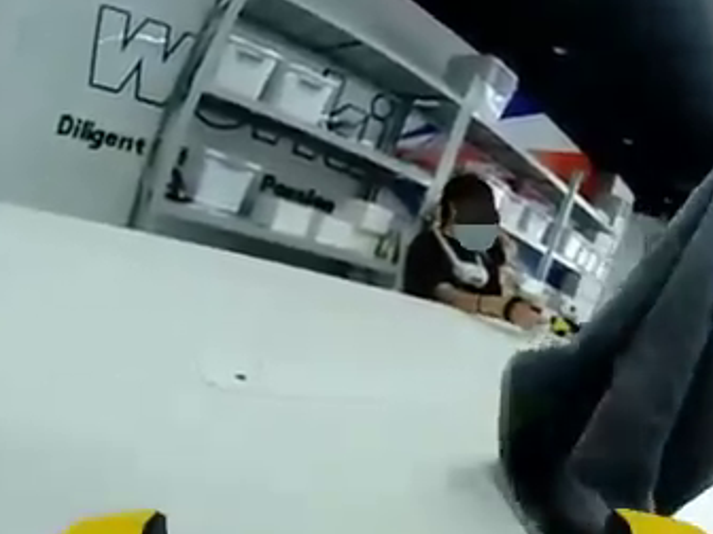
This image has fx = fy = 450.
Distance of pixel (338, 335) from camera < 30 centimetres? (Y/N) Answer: N.
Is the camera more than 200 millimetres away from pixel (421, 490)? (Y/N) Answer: Y.
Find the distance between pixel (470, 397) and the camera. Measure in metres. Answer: About 0.544 metres.
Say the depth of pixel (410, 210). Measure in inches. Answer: About 133.8 inches.
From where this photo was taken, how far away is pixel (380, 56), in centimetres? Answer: About 230.7 centimetres.
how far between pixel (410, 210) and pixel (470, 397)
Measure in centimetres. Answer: About 292.9 centimetres.
